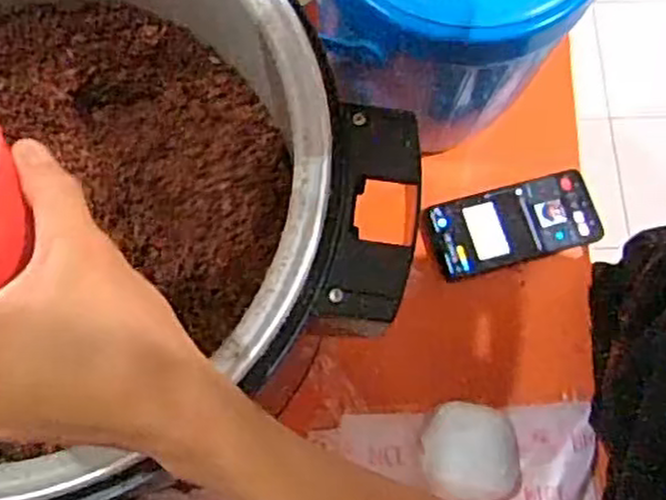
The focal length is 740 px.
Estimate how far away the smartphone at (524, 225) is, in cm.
71.2
